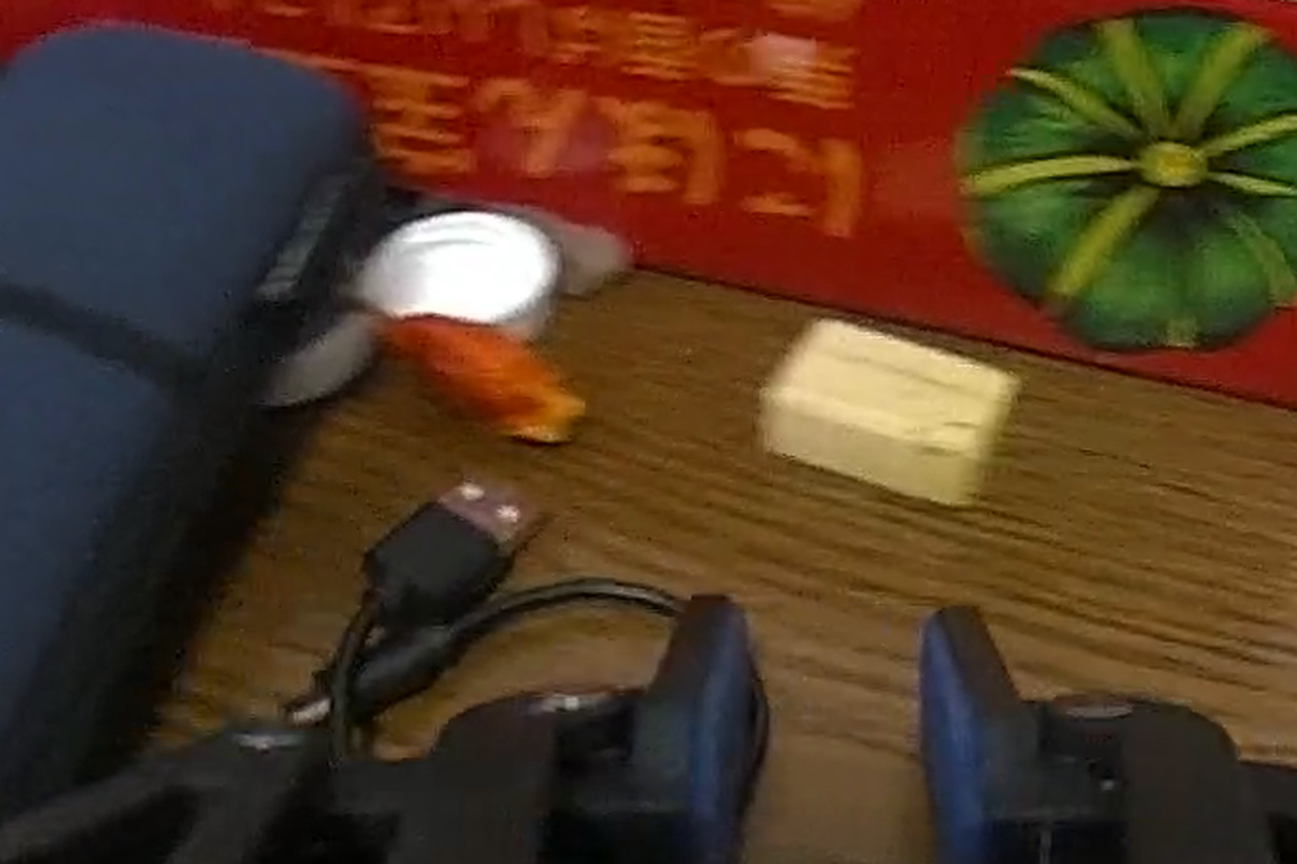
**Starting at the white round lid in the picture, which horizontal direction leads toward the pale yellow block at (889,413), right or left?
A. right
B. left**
A

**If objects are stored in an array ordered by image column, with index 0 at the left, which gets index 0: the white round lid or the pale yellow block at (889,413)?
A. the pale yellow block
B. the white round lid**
B

